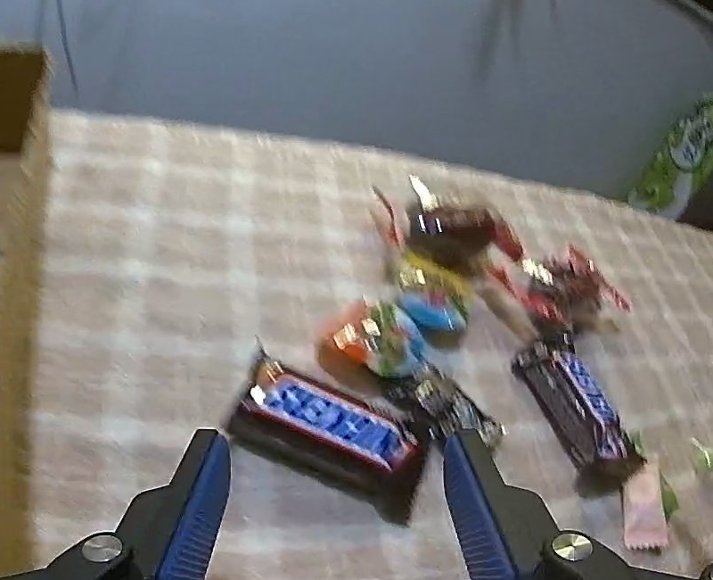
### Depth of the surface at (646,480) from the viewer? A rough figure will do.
Maybe 9 inches.

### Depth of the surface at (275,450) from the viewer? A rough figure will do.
Maybe 7 inches.

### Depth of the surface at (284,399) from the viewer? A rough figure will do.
Maybe 7 inches.

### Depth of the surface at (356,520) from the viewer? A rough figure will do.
Maybe 7 inches.

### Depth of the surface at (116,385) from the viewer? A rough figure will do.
Maybe 7 inches.

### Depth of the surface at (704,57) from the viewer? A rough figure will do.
Maybe 31 inches.

